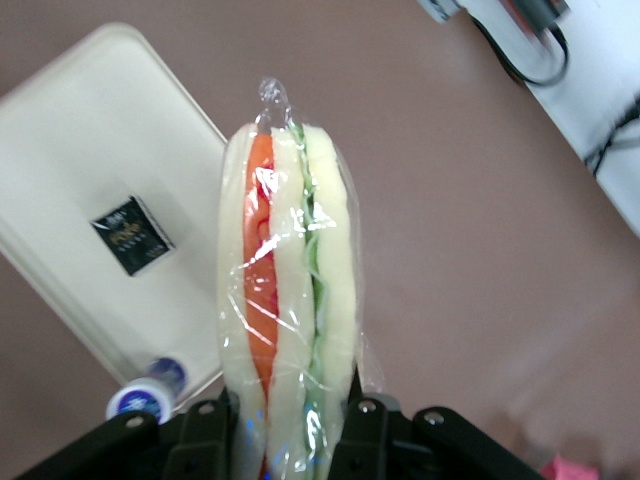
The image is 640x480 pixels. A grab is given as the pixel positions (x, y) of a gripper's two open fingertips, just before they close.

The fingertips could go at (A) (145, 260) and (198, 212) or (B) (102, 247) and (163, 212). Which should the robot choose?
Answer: B

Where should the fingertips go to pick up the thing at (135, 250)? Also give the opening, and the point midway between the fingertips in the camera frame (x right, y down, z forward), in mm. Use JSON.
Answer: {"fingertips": [[109, 256], [166, 218]], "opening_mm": 76, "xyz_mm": [-209, -4, 430]}

